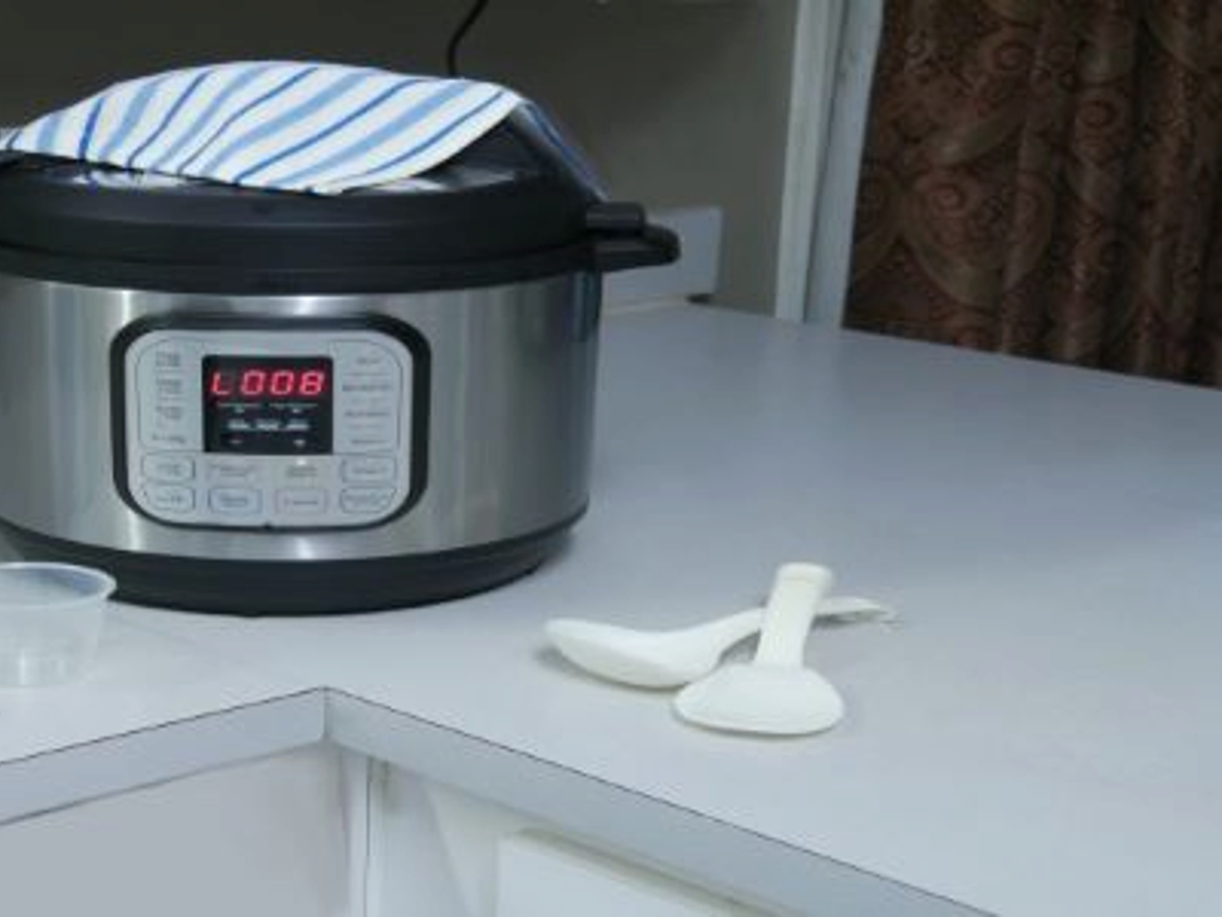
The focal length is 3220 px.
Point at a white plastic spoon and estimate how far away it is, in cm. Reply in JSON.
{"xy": [676, 643], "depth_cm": 147.6}
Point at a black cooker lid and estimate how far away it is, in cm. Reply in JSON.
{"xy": [285, 227], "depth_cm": 151.6}
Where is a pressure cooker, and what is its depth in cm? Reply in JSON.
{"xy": [285, 371], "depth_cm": 153.0}
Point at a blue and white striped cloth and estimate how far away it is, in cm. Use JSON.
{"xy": [273, 123], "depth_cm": 158.8}
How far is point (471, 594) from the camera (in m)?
1.611
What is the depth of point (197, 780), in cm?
144.5
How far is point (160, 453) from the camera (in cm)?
154.9
